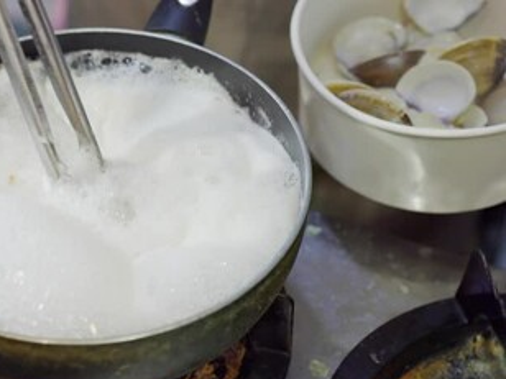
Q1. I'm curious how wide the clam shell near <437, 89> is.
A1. Approx. 4.2 cm.

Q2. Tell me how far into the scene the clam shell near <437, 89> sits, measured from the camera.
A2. Approx. 81.2 cm.

